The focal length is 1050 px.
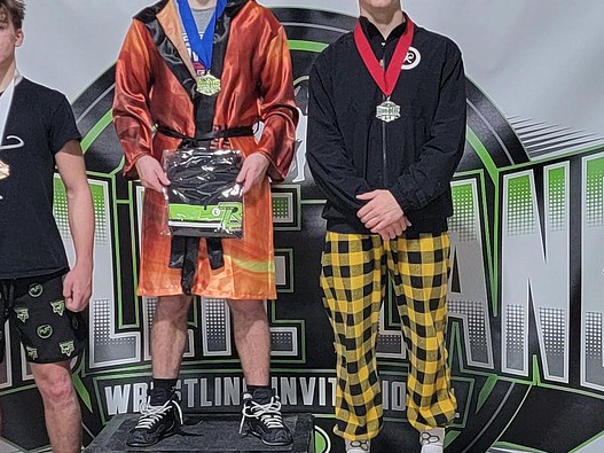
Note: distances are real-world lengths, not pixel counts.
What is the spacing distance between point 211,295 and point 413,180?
736mm

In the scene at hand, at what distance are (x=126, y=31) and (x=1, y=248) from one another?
105cm

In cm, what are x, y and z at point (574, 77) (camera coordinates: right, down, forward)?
(98, -53, 383)

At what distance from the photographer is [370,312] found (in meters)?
3.26

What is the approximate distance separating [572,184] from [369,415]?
122 centimetres

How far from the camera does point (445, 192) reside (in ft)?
10.5

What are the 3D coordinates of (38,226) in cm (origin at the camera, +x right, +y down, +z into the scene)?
(-83, 0, 330)

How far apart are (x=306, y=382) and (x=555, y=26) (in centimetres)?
159

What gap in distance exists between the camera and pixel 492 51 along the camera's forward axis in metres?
3.88

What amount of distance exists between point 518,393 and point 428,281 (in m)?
0.95

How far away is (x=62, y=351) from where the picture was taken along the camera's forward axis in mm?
3302

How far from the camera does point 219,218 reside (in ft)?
10.6

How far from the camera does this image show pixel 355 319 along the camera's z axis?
3228 millimetres

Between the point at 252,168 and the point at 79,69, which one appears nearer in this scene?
the point at 252,168

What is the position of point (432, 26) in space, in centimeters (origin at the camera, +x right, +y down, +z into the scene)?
(48, -73, 389)

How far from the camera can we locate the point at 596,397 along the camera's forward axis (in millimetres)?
3848

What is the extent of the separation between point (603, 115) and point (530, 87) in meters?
0.28

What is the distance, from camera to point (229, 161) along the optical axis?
328 centimetres

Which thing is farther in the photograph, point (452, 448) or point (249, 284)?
point (452, 448)

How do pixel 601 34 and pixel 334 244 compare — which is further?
pixel 601 34

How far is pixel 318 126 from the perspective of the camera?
3.26 meters
